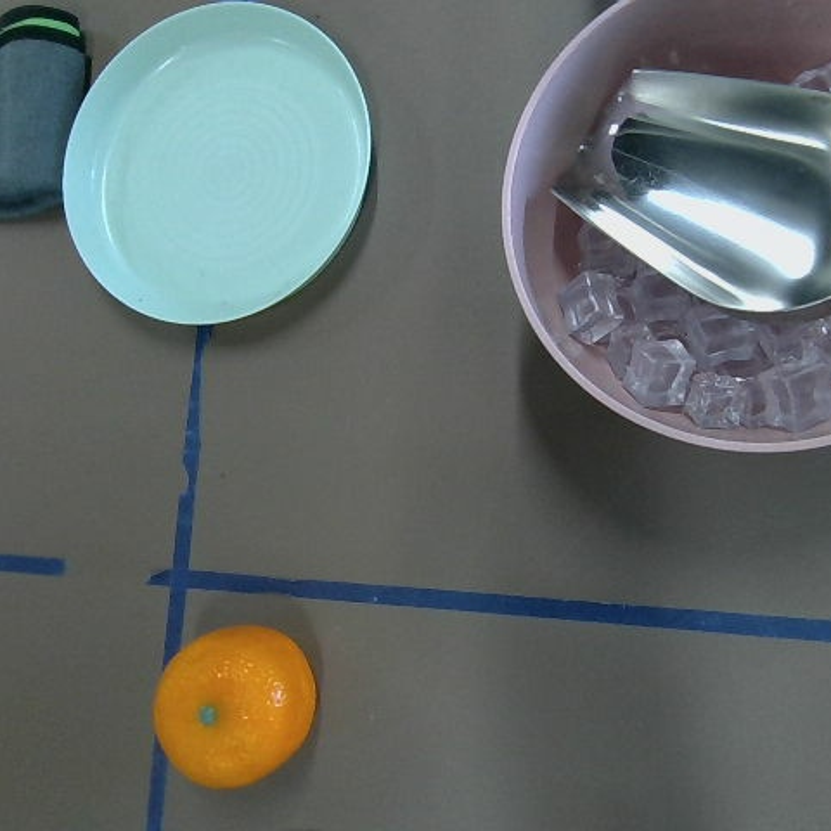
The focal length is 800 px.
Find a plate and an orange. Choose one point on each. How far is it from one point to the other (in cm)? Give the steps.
Plate: pixel (217, 168), depth ≈ 46.3 cm
Orange: pixel (238, 691), depth ≈ 37.4 cm
Gap in the image plane ≈ 27.5 cm
Depth gap = 46.3 - 37.4 = 8.9 cm
Straight-line distance = √(gap in the image plane² + depth gap²) = √(27.5² + 8.9²) = 28.9 cm
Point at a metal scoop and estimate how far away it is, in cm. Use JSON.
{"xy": [767, 194], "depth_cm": 32.8}
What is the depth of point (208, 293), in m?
0.454
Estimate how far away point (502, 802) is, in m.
0.395
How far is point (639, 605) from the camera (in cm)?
39.3
